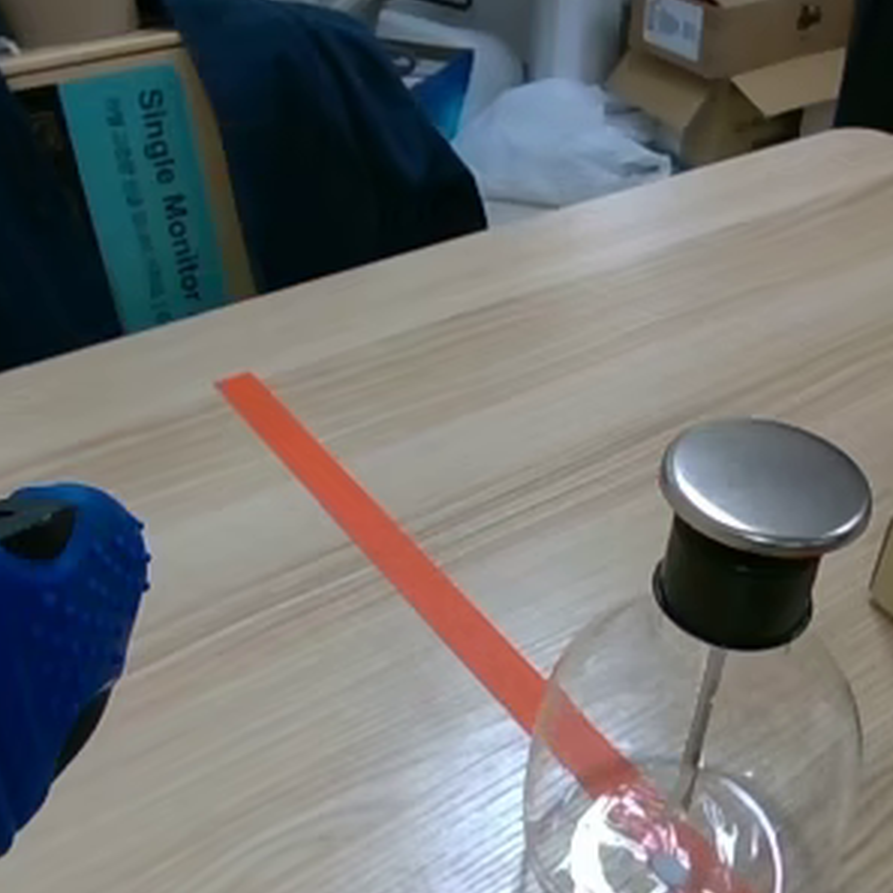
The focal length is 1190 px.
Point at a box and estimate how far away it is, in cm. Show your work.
Position in the image: (121, 109)
Edge pixels: (74, 202), (218, 133)
Size in pixels = sqrt((218 - 74)^2 + (202 - 133)^2) = 160 px
Physical size ≈ 8.4 cm
Distance from the camera = focal length * physical size / size in pixels = 1190 * 8.4 / 160 = 62.5 cm
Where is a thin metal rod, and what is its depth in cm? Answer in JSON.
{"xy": [714, 656], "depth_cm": 29.1}
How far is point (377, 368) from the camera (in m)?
0.572
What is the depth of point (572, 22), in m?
2.523
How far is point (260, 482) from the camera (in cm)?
50.3
